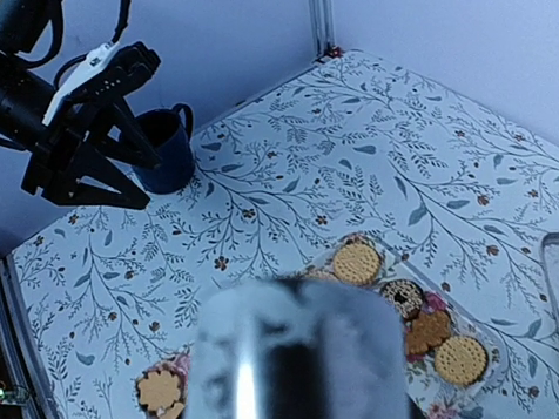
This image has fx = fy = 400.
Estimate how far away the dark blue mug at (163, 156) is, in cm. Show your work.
True span ≈ 11.4 cm
Edge pixels: (163, 109), (163, 193)
Span in the image = 193 - 109 = 84 px
Distance = focal length × true span / span in the image = 400 × 11.4 / 84 = 54.3 cm
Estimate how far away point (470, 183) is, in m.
0.476
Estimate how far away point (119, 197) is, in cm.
30.6
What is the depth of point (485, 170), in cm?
48.7
